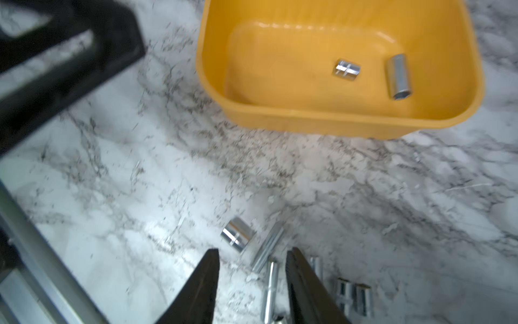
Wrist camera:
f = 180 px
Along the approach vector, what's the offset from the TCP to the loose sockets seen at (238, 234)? About 7.0 centimeters
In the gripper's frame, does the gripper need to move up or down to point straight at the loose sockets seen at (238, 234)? Down
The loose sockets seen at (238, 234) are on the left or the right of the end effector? Left
